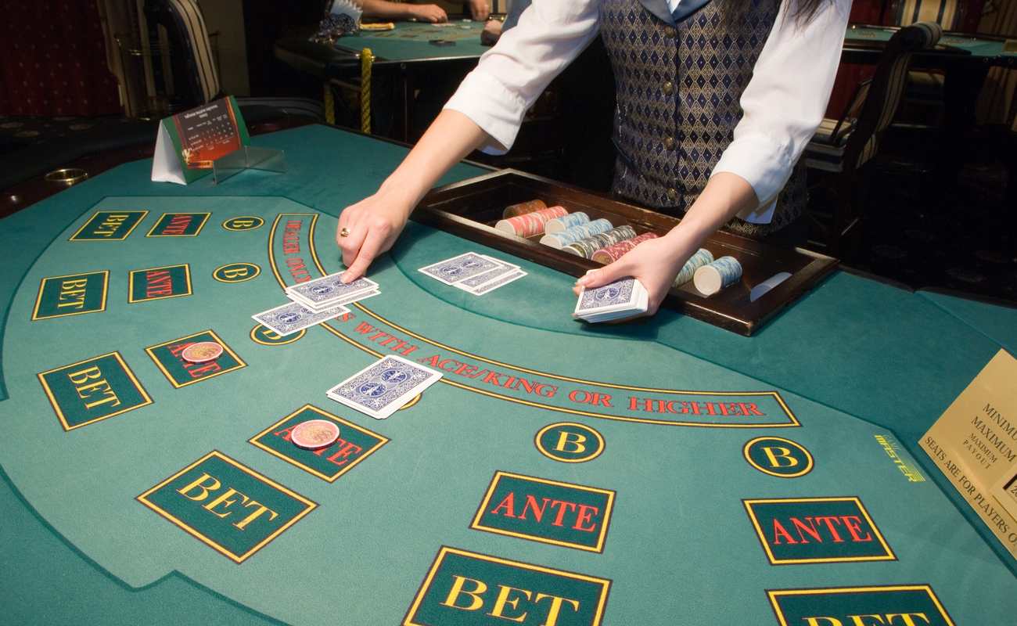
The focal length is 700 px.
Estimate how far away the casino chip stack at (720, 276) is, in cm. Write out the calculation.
Edge pixels: (694, 287), (740, 264)
Physical size ≈ 10.1 cm
Apparent size = √((740 - 694)² + (287 - 264)²) = 51 px
Depth = focal length × physical size / apparent size = 700 × 10.1 / 51 = 138.6 cm
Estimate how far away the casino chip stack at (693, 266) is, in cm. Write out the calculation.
Edge pixels: (673, 286), (710, 252)
Physical size ≈ 10.1 cm
Apparent size = √((710 - 673)² + (286 - 252)²) = 50 px
Depth = focal length × physical size / apparent size = 700 × 10.1 / 50 = 141.4 cm
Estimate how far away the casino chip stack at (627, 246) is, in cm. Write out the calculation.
Edge pixels: (593, 261), (655, 234)
Physical size ≈ 13.5 cm
Apparent size = √((655 - 593)² + (261 - 234)²) = 68 px
Depth = focal length × physical size / apparent size = 700 × 13.5 / 68 = 139.0 cm
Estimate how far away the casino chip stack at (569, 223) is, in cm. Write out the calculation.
Edge pixels: (544, 230), (588, 215)
Physical size ≈ 10.4 cm
Apparent size = √((588 - 544)² + (230 - 215)²) = 46 px
Depth = focal length × physical size / apparent size = 700 × 10.4 / 46 = 158.3 cm
